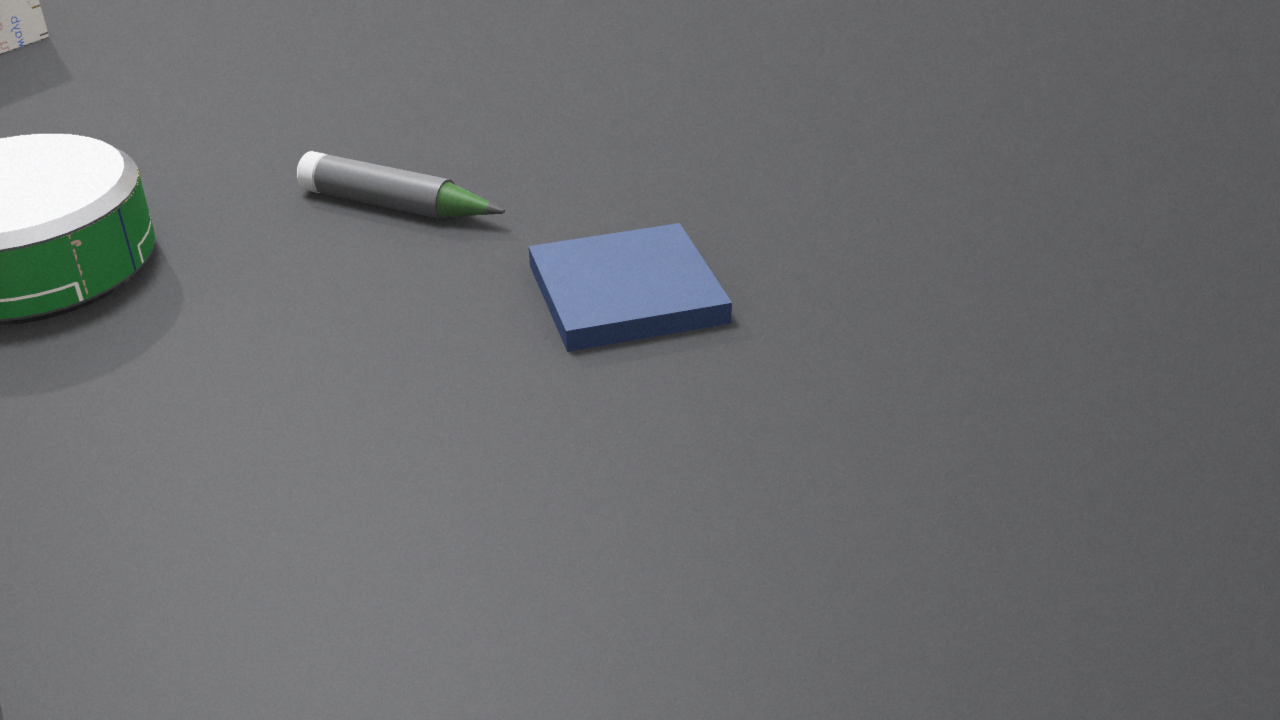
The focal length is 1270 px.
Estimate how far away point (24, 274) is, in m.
0.421
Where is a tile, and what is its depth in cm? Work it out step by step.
Position in the image: (627, 286)
Endpoints: (544, 299), (710, 270)
Size in the image = sqrt((710 - 544)^2 + (299 - 270)^2) = 169 px
True size: about 5.9 cm
Depth = focal length * true size / size in the image = 1270 * 5.9 / 169 = 44.3 cm
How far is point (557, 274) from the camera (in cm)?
44.1
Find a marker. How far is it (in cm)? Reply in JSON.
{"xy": [389, 187], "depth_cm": 48.7}
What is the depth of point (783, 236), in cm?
47.8
